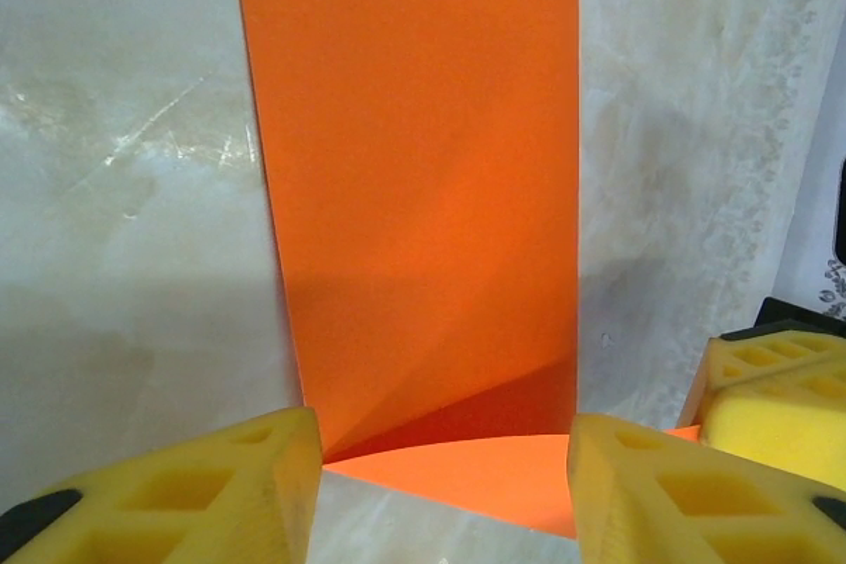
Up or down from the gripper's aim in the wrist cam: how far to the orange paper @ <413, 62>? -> up: 2.1 in
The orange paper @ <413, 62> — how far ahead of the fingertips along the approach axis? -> about 1.8 in
